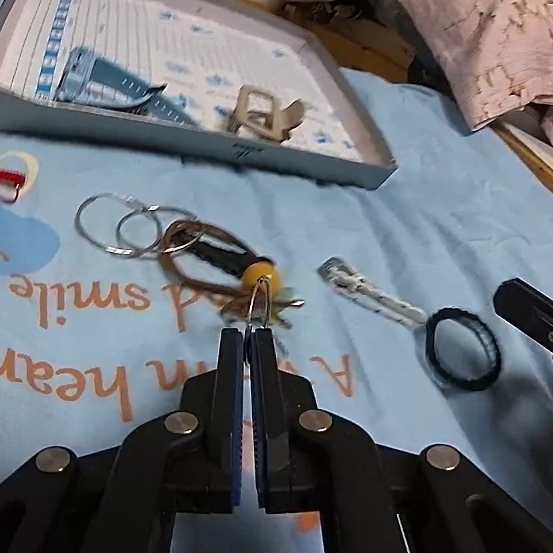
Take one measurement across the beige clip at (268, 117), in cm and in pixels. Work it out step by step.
Physical size: about 5.1 cm
Endpoints: (235, 108), (298, 125)
Size in the image = sqrt((298 - 235)^2 + (125 - 108)^2) = 65 px
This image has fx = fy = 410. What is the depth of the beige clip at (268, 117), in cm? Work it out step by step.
Distance = focal length * physical size / size in the image = 410 * 5.1 / 65 = 32.2 cm
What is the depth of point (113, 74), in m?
0.256
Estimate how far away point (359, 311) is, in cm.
21.0
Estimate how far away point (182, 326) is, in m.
0.165
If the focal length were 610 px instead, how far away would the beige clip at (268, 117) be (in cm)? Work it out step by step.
Distance = focal length * physical size / size in the image = 610 * 5.1 / 65 = 47.9 cm
